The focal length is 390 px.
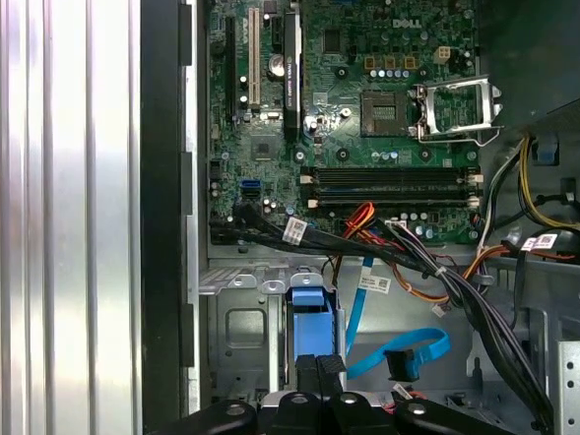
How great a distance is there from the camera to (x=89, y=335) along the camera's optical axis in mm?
361

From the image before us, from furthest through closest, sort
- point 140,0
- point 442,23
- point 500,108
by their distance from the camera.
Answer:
point 442,23, point 500,108, point 140,0

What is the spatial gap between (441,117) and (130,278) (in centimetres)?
32.4

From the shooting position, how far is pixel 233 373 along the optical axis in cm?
35.7

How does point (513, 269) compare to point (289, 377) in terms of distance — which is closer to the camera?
point (289, 377)

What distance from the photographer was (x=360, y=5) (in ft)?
1.178

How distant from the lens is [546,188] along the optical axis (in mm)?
367

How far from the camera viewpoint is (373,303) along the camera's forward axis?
367 mm

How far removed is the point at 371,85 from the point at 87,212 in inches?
11.37

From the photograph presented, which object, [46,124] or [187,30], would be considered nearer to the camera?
[187,30]

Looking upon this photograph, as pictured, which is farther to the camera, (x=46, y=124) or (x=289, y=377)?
(x=46, y=124)

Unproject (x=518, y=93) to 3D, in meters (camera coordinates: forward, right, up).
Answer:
(0.308, 0.182, 0.098)

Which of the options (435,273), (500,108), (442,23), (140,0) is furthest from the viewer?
(442,23)

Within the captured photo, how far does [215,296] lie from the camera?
0.360m

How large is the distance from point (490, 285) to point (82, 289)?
365mm

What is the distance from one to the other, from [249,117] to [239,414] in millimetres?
284

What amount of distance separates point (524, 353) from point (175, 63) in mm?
277

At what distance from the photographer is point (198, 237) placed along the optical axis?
20.3 centimetres

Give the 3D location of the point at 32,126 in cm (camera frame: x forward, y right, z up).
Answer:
(36.5, -24.1, 8.5)

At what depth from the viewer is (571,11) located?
0.254 metres

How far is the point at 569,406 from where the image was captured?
0.206m

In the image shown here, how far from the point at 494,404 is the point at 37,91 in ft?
1.654

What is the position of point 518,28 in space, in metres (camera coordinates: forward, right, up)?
(0.310, 0.183, 0.151)
